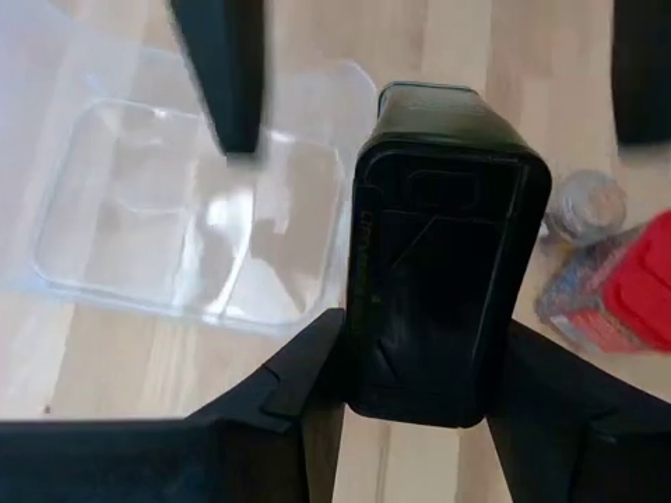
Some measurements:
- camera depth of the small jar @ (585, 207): 0.238 m.
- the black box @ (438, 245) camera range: 0.076 m.
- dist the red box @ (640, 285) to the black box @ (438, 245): 0.184 m.
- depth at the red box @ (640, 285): 0.207 m.
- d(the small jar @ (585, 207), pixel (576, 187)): 0.013 m.
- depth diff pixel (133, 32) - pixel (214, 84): 0.239 m.
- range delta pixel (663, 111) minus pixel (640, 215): -0.235 m.
